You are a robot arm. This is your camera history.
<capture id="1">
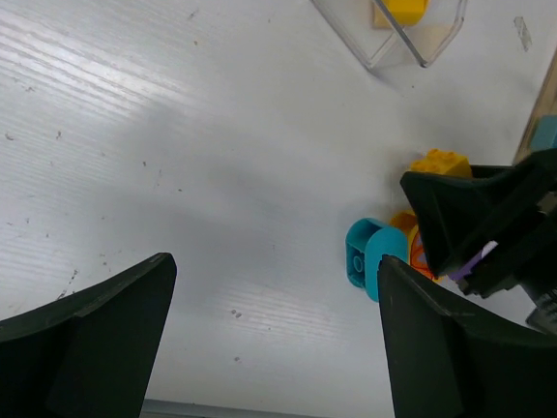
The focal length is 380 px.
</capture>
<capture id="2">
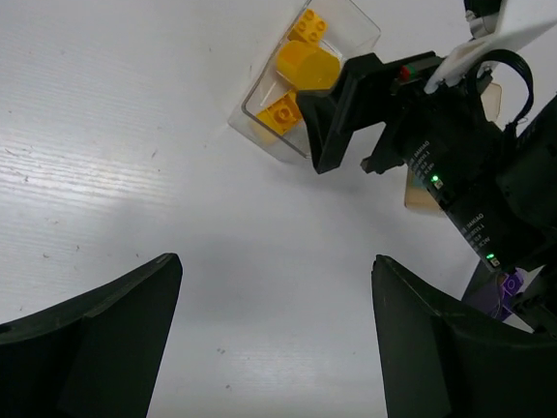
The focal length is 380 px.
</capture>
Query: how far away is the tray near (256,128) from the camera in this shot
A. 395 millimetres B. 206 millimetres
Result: A
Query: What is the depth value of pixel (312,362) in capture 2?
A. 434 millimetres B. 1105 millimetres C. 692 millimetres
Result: A
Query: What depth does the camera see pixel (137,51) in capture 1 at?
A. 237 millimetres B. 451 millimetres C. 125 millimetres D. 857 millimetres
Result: A
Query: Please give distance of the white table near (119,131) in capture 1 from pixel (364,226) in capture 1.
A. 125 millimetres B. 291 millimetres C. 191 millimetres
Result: C
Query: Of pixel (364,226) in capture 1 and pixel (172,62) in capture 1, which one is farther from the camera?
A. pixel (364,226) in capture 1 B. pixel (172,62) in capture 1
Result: A
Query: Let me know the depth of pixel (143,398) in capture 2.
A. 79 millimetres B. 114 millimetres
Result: B
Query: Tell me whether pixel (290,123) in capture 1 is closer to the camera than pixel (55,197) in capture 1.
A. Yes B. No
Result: B
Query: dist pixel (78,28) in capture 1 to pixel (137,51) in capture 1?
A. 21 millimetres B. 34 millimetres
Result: B
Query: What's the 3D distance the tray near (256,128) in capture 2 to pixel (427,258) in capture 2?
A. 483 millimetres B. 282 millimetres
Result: B
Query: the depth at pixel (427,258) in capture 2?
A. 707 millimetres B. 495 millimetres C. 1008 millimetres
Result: B
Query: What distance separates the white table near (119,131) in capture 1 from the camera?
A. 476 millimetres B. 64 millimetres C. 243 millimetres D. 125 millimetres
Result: C
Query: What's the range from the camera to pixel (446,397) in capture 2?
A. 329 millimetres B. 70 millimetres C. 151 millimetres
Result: B
